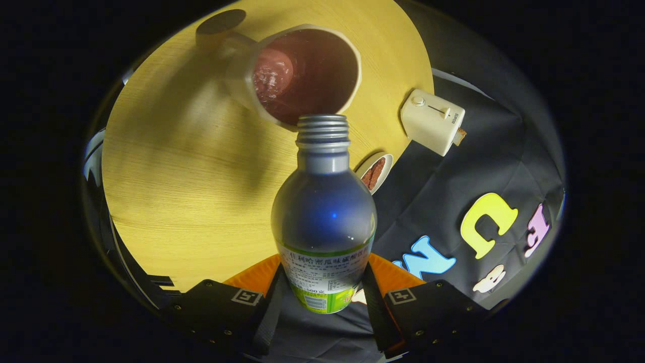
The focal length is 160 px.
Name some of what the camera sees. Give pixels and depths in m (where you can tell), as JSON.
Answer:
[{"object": "dark round coaster", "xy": [221, 21]}, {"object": "bottle", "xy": [324, 217], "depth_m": 0.075}, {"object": "round wooden table", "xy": [177, 166]}, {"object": "small plate", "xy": [375, 171], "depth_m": 0.501}, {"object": "white cup", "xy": [302, 76]}, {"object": "white toaster", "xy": [434, 121], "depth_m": 0.339}]

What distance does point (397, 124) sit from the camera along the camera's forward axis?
44.9 centimetres

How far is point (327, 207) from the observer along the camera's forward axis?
0.076 m

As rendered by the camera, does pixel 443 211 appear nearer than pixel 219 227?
No

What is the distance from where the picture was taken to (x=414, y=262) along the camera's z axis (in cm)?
61.9

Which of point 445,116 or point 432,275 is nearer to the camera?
point 445,116

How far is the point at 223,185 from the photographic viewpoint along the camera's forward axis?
24.4 centimetres

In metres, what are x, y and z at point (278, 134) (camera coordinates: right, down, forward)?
(-0.080, -0.102, 0.251)

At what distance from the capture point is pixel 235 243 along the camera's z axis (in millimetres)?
362

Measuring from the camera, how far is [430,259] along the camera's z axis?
1.902 feet

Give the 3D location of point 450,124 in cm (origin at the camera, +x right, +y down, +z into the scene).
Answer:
(32.5, -19.2, 31.3)

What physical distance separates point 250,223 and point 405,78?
23.57 inches

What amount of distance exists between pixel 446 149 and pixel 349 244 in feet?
1.679

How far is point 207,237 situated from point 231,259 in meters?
0.159

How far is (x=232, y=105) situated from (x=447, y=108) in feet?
1.609

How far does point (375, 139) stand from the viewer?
1.415ft

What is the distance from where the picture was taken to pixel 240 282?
86 millimetres

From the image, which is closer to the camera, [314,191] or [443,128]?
[314,191]
